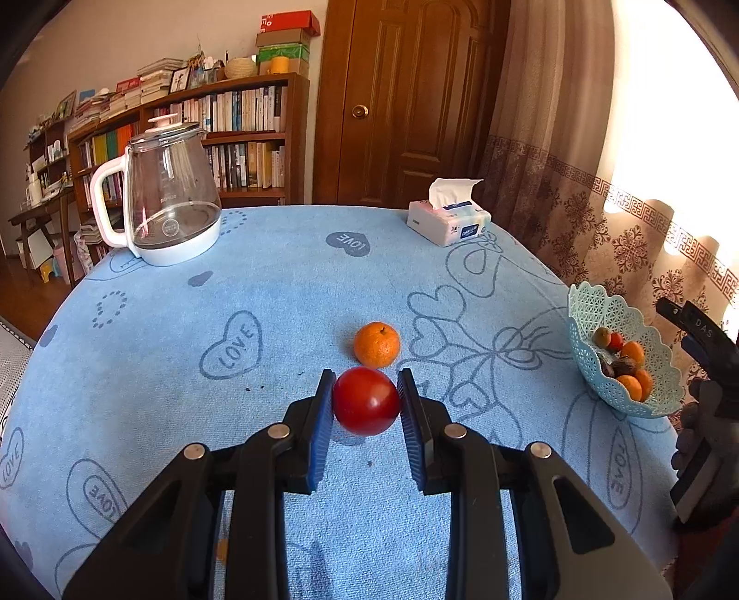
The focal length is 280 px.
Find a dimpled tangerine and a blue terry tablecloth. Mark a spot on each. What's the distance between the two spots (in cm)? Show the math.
Dimpled tangerine: at (377, 344), depth ≈ 22.8 cm
Blue terry tablecloth: at (287, 300), depth ≈ 29.5 cm
Difference in the image plane ≈ 10.0 cm
Depth difference = 29.5 - 22.8 = 6.7 cm
Straight-line distance = √(difference in the image plane² + depth difference²) = √(10.0² + 6.7²) = 12.0 cm
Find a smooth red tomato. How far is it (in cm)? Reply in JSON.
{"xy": [367, 400], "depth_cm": 10.0}
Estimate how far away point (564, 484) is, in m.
0.048
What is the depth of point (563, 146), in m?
0.706
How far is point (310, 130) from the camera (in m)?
1.154
